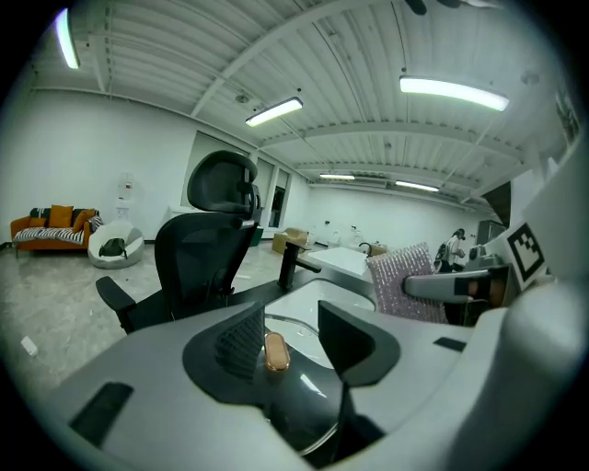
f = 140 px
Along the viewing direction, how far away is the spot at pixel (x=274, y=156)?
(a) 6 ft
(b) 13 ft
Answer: (b) 13 ft
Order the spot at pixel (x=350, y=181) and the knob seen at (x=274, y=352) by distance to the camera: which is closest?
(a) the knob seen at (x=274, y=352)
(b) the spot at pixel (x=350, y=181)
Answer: (a) the knob seen at (x=274, y=352)
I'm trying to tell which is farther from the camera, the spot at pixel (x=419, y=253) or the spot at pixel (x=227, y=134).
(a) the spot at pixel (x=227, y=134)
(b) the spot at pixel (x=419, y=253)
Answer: (a) the spot at pixel (x=227, y=134)
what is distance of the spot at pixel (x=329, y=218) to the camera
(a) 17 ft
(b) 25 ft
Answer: (a) 17 ft
